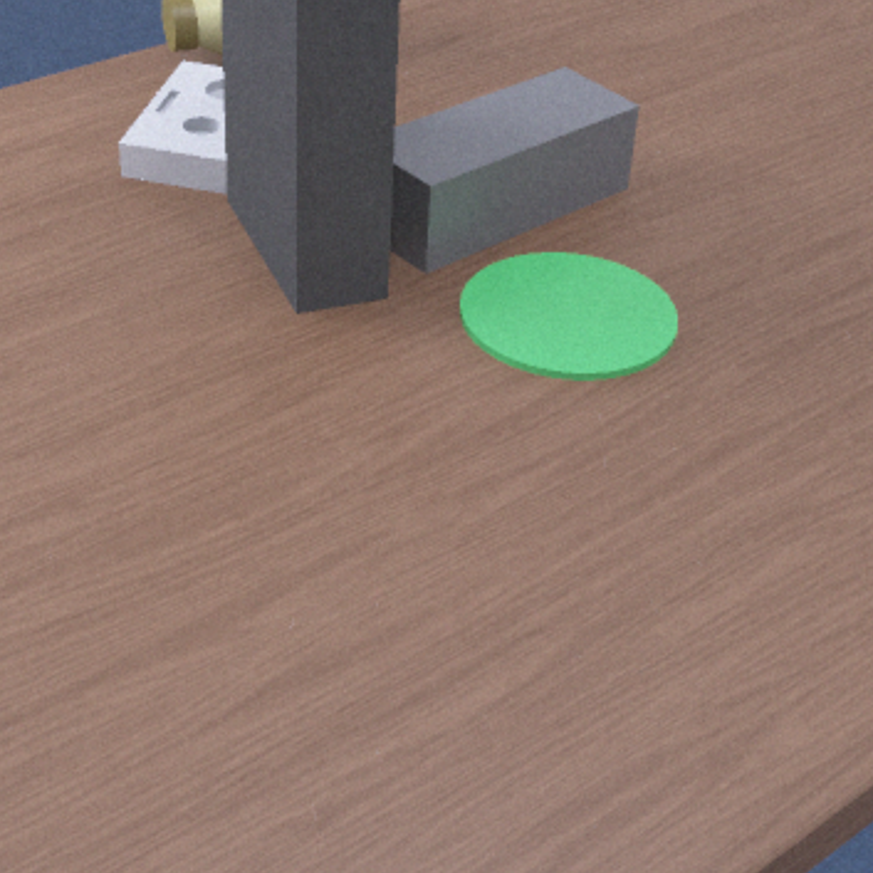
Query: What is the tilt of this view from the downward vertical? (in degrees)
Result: around 53 deg
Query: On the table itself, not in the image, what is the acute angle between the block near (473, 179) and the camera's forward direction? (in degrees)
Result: around 46 deg
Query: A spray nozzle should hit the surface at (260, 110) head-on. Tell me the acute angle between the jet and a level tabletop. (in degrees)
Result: around 0 deg
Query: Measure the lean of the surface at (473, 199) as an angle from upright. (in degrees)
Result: around 0 deg
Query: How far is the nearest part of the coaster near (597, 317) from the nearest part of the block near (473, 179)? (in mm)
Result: around 17 mm
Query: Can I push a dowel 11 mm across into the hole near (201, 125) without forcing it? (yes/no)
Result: yes
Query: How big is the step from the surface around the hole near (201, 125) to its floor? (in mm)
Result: around 8 mm
